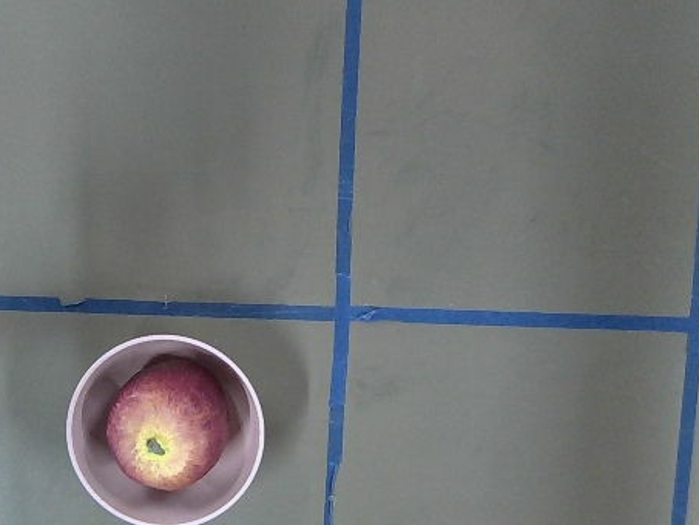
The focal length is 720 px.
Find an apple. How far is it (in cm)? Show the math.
Location: (168, 414)
Edge pixels: (123, 470), (215, 379)
Apparent size = sqrt((215 - 123)^2 + (470 - 379)^2) = 129 px
Actual size ≈ 7.7 cm
Depth = focal length * actual size / apparent size = 720 * 7.7 / 129 = 43.0 cm
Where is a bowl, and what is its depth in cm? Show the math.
Location: (138, 504)
Edge pixels: (67, 432), (264, 432)
Apparent size = 264 - 67 = 197 px
Actual size ≈ 11.9 cm
Depth = focal length * actual size / apparent size = 720 * 11.9 / 197 = 43.5 cm
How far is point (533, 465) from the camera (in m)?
0.479
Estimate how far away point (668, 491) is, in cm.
48.0
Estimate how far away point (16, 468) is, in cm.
48.9
